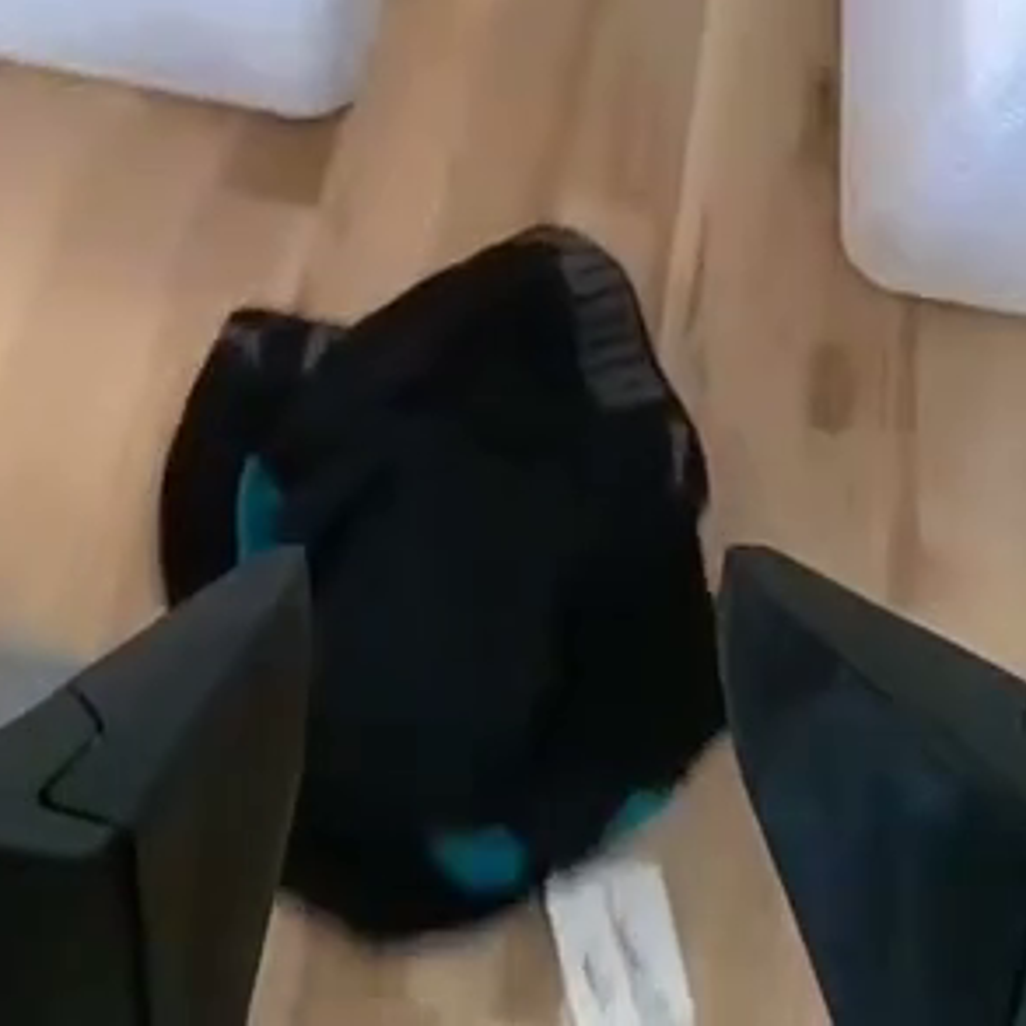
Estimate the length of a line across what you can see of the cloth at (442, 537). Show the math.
True size ≈ 17.1 cm
Edge pixels: (356, 326), (574, 861)
Apparent size = √((574 - 356)² + (861 - 326)²) = 578 px
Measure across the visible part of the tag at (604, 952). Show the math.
True size ≈ 3.6 cm
Edge pixels: (562, 962), (679, 937)
Apparent size = √((679 - 562)² + (962 - 937)²) = 120 px
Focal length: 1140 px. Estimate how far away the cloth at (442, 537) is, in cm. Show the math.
Distance = focal length × true size / apparent size = 1140 × 17.1 / 578 = 33.7 cm
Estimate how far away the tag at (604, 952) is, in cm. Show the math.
Distance = focal length × true size / apparent size = 1140 × 3.6 / 120 = 34.2 cm
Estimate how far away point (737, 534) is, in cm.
38.4
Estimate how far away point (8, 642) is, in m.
0.348
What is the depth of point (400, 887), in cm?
32.1
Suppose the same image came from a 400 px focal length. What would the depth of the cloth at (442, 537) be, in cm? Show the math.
Distance = focal length × true size / apparent size = 400 × 17.1 / 578 = 11.8 cm
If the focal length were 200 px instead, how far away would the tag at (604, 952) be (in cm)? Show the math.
Distance = focal length × true size / apparent size = 200 × 3.6 / 120 = 6.0 cm
